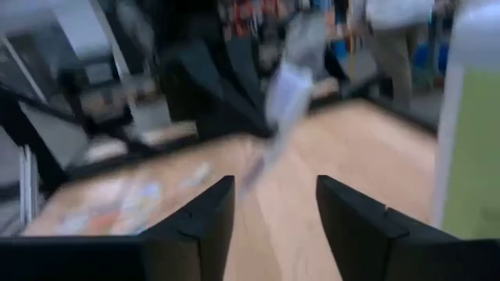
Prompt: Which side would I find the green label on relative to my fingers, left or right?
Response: right

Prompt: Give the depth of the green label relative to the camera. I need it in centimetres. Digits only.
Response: 19.9

